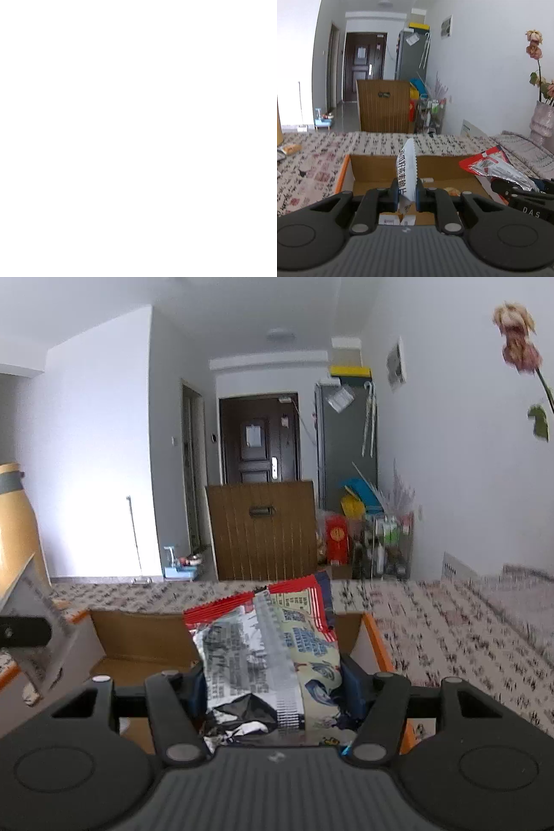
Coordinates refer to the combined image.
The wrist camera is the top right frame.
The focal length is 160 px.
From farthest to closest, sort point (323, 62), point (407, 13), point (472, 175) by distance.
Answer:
point (407, 13)
point (323, 62)
point (472, 175)

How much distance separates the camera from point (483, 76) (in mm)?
1241

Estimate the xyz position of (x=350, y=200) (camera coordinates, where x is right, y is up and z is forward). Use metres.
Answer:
(-0.037, -0.035, 0.081)

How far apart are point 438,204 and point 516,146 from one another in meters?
0.686

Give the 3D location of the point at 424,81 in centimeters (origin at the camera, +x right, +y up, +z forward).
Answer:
(17.4, 106.8, 288.2)

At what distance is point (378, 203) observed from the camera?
85 millimetres

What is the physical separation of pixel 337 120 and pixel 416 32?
2237mm

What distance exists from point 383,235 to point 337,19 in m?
4.095

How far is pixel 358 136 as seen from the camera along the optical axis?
540mm

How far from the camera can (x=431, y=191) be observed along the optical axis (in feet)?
0.318

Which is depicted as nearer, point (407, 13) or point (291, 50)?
point (291, 50)

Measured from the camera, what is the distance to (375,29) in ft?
11.876

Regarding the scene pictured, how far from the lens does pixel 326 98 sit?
2930mm

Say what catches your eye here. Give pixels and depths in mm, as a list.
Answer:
- patterned tablecloth (314, 166): 343 mm
- open cardboard box (376, 168): 323 mm
- thin white snack packet (407, 168): 122 mm

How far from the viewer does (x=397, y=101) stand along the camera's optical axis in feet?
3.647

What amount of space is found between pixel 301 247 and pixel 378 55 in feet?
15.642

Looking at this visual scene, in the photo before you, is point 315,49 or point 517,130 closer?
point 517,130

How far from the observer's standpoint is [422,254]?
0.142 ft
